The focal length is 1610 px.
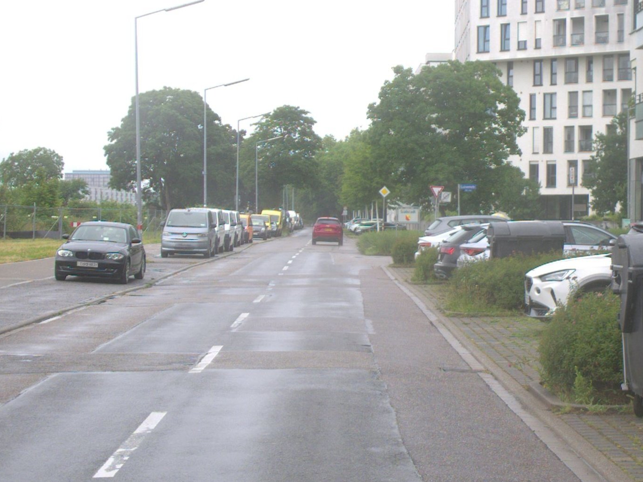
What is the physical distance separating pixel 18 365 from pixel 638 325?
8.14 metres

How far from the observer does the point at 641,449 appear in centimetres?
1167

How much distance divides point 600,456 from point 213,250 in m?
51.2

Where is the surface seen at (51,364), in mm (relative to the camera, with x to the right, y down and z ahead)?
(-3002, 1367, 17953)

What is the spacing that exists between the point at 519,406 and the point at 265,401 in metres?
2.45

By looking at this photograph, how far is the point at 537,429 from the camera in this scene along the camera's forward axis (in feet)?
43.0

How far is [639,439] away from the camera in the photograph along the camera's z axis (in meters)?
12.3

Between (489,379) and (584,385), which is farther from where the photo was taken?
(489,379)

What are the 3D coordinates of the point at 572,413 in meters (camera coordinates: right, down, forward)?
(2.12, 1.45, 13.52)

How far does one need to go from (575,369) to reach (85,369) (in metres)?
5.76

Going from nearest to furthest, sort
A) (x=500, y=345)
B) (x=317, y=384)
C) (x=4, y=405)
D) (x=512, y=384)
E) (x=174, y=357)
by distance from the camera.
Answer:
1. (x=4, y=405)
2. (x=317, y=384)
3. (x=512, y=384)
4. (x=174, y=357)
5. (x=500, y=345)

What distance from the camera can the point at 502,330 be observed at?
24.0 metres

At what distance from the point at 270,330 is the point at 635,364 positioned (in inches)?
427

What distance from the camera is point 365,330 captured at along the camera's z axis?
76.8 ft

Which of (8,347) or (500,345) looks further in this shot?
(500,345)

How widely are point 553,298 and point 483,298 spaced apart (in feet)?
17.0

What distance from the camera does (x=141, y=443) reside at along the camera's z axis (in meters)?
11.6

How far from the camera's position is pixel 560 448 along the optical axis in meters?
12.1

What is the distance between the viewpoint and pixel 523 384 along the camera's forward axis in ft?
54.6

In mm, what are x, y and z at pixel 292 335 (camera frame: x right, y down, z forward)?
(-402, 1280, 21933)

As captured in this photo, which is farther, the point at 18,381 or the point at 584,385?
the point at 18,381

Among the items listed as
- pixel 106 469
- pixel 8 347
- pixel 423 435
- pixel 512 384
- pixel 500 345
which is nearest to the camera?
pixel 106 469

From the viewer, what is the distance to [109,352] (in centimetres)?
1954
